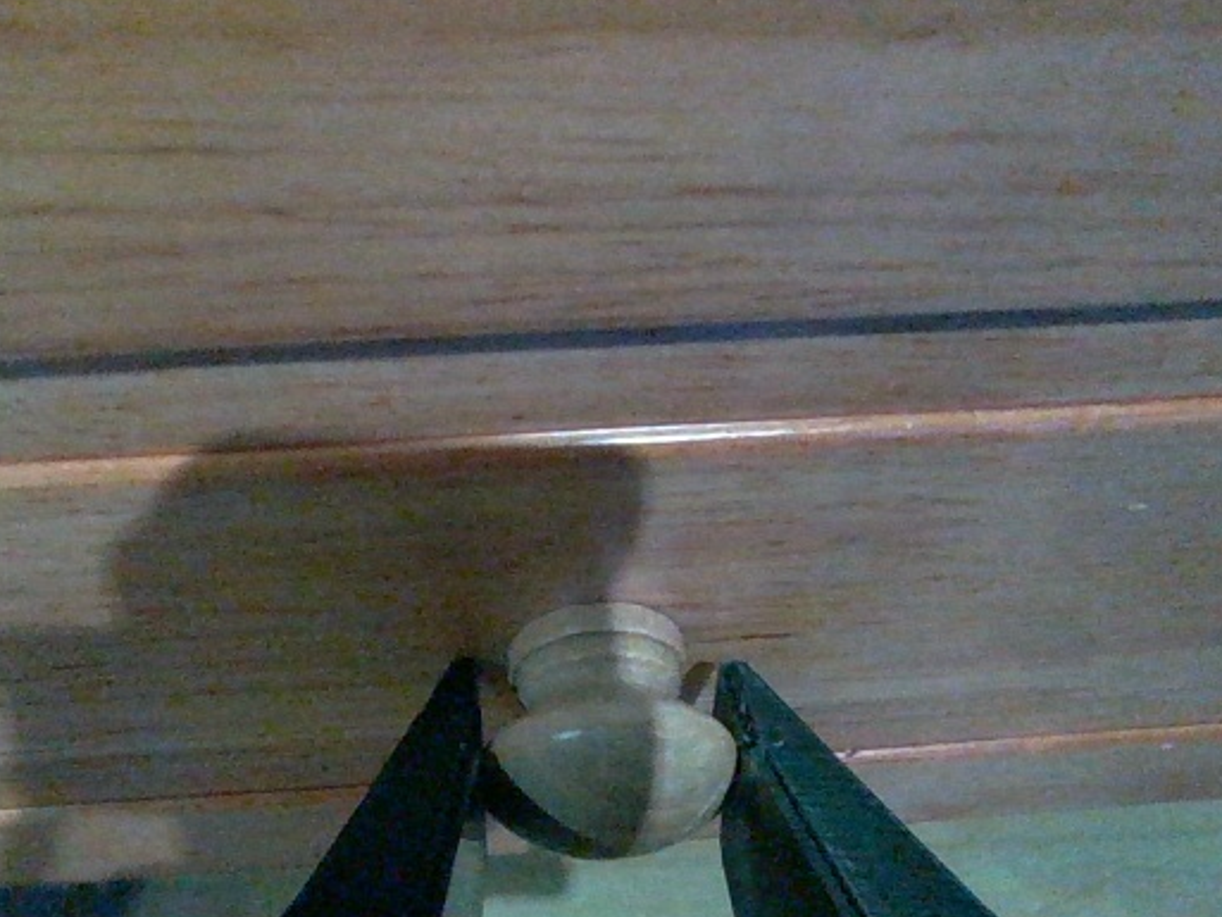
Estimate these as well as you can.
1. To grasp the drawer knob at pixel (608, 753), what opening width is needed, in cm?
About 1.9 cm, judging by the image.
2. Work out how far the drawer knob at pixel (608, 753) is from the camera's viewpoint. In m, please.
It's 0.083 m away.
